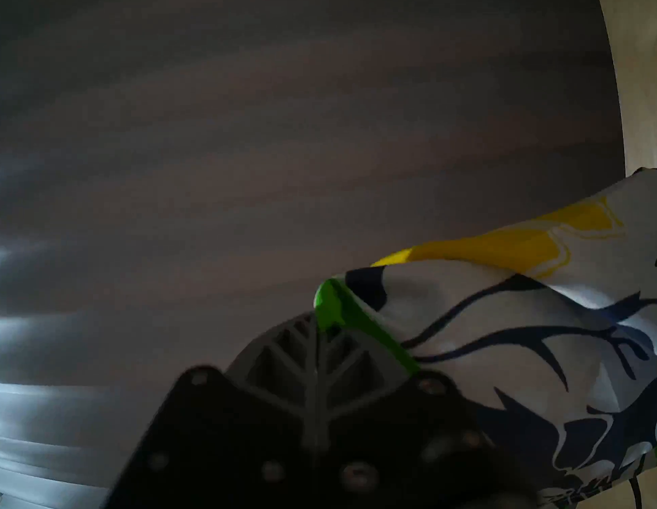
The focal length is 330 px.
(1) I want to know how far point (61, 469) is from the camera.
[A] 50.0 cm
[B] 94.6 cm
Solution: [B] 94.6 cm
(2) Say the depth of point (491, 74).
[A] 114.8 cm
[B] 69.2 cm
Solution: [B] 69.2 cm
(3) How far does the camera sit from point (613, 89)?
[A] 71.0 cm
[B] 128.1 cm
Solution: [A] 71.0 cm
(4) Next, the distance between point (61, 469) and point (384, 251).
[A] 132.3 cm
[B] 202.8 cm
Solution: [A] 132.3 cm
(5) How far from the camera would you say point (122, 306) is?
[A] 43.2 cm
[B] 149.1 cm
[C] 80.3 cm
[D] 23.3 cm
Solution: [C] 80.3 cm
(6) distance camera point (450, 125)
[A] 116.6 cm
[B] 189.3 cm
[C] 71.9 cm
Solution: [C] 71.9 cm
